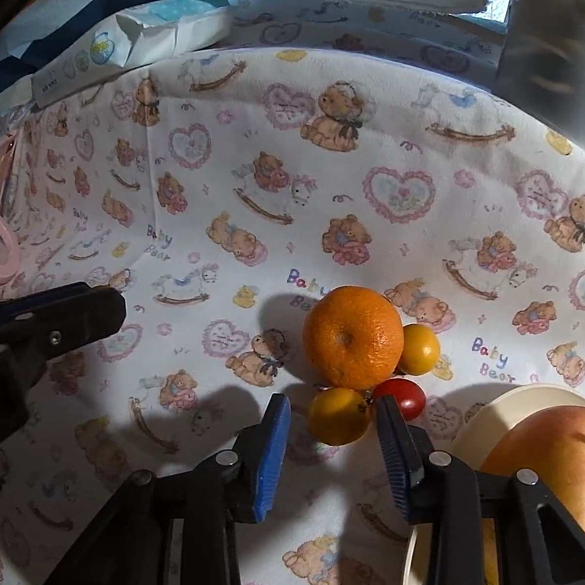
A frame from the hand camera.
<question>Suppose a depth sensor read the red fruit at x=409, y=397 as exactly as far away as the apple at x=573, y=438, and the reading for the apple was accurate. Was the reading for the red fruit at x=409, y=397 too high or too low?
Options: too low | too high</question>
<answer>too low</answer>
<question>Starting at the apple in the picture, which direction, left or right, leads horizontally to the small orange fruit at x=353, y=332?
Options: right | left</question>
<answer>left</answer>
<question>If you cropped rows off the bottom of the photo one at a time, which of the apple or the small orange fruit at x=353, y=332 would disappear first?
Options: the small orange fruit | the apple</question>
<answer>the apple</answer>
<question>After a pan to centre the apple that goes twice as far as needed, on which side of centre does the apple end up, left or right?
Options: right | left</question>
<answer>left</answer>
<question>If the red fruit at x=409, y=397 were pushed sideways toward the image's nearest edge, would it go right or left?
Options: left | right</question>
<answer>right</answer>
<question>If a loop walks image rows from top to bottom, which of the small orange fruit at x=353, y=332 or the apple does it hit last?
Options: the apple | the small orange fruit</question>
<answer>the apple</answer>
